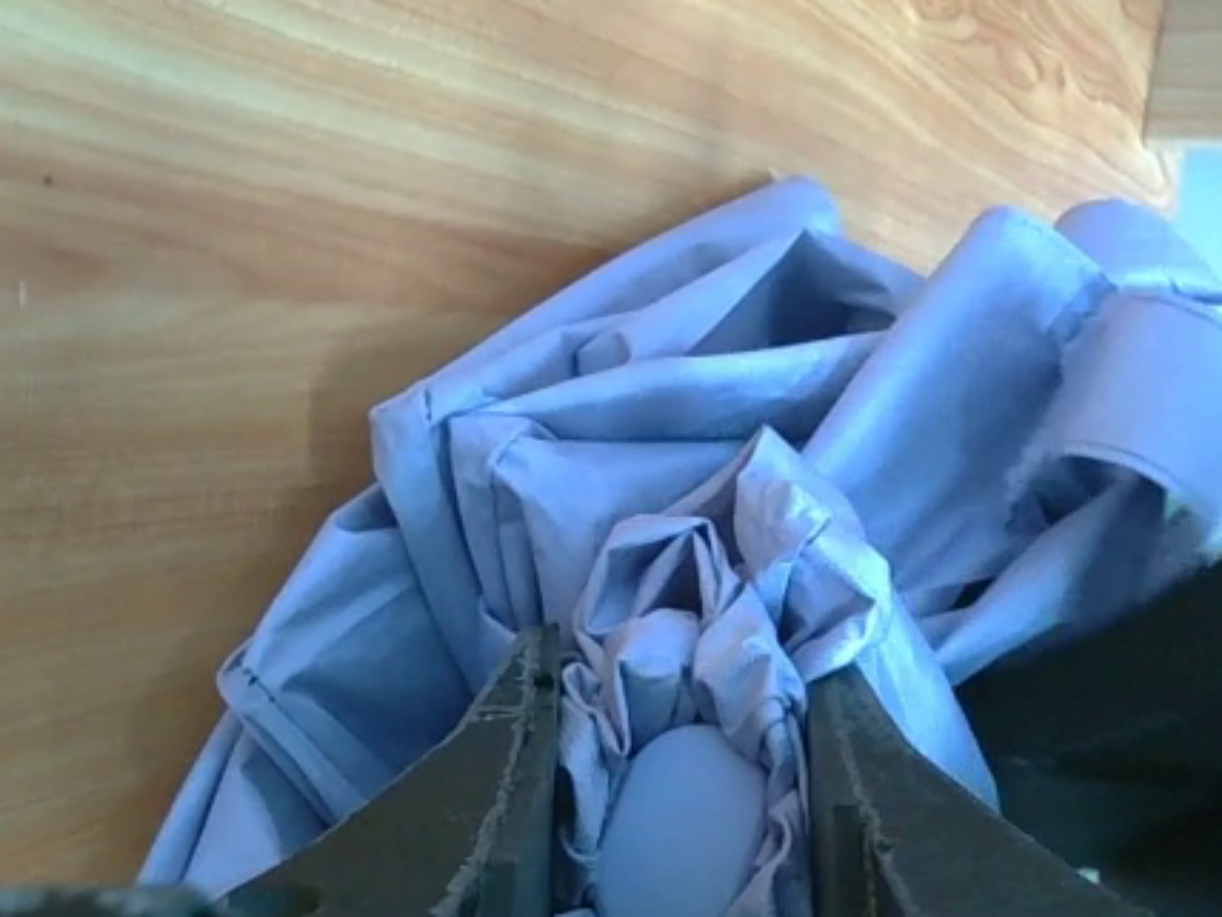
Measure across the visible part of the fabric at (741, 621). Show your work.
Real span ≈ 9.7 cm
Endpoints: (407, 394), (993, 792)
Span in the image = sqrt((993 - 407)^2 + (792 - 394)^2) = 708 px
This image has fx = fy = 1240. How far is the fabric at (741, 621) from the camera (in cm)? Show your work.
Distance = focal length * real span / span in the image = 1240 * 9.7 / 708 = 17.0 cm
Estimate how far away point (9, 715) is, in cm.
13.4
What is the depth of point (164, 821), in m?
0.152
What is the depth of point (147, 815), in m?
0.151
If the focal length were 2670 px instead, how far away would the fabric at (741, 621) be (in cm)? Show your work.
Distance = focal length * real span / span in the image = 2670 * 9.7 / 708 = 36.6 cm
